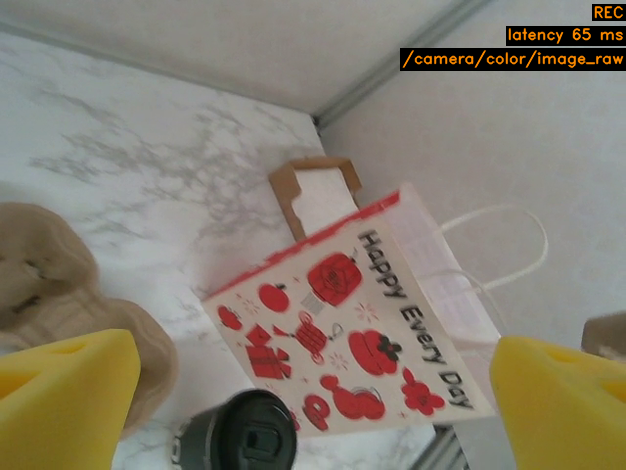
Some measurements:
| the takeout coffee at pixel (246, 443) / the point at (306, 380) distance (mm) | 130 |
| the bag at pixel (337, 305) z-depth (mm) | 363 |
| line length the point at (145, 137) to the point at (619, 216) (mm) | 710 |
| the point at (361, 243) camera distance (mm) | 322 |
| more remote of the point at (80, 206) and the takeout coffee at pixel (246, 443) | point at (80, 206) |
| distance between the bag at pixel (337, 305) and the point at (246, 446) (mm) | 141 |
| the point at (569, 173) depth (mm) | 622 |
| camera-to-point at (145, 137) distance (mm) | 511 |
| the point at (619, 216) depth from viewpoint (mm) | 585 |
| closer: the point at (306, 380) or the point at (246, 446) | point at (246, 446) |
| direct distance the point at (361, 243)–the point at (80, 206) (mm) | 311 |
